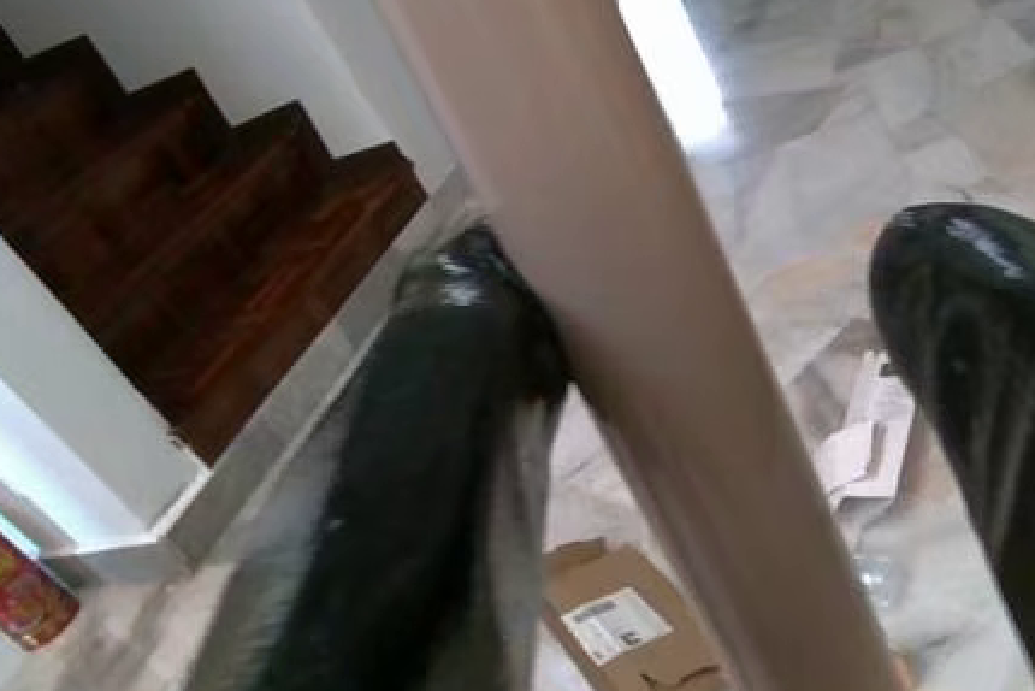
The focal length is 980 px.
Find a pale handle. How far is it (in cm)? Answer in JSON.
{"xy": [583, 266], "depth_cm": 8.9}
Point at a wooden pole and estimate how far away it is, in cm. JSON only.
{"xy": [583, 217], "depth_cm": 8.7}
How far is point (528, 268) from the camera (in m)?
0.09
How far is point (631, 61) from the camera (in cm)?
8.6
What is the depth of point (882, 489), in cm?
103.8
